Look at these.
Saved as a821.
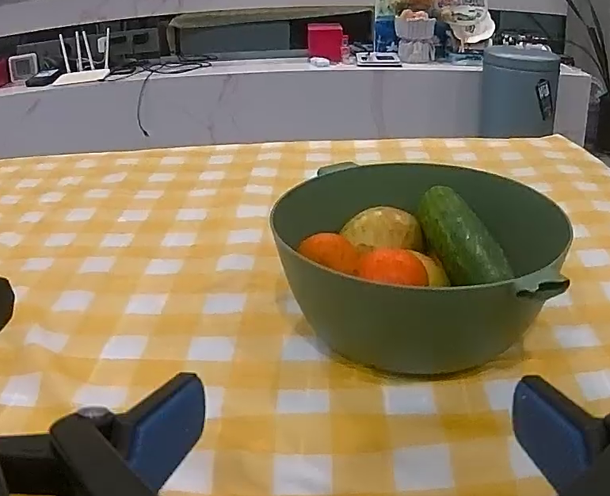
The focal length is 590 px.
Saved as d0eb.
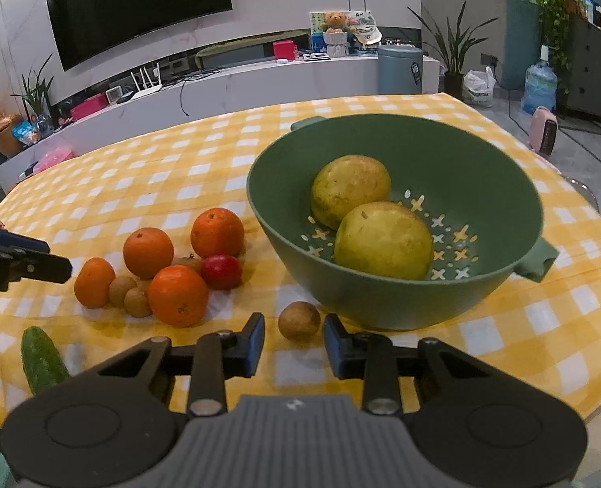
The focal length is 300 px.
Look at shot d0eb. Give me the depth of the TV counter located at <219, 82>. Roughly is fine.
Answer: 149 cm
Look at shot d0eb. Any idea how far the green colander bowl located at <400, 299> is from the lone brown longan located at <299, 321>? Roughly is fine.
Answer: 7 cm
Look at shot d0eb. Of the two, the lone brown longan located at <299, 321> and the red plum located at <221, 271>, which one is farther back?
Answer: The red plum
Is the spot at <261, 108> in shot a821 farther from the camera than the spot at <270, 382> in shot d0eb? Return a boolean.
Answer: True
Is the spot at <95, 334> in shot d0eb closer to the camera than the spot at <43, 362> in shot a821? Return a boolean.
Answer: True
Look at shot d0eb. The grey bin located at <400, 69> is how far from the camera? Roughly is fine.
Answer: 130 cm
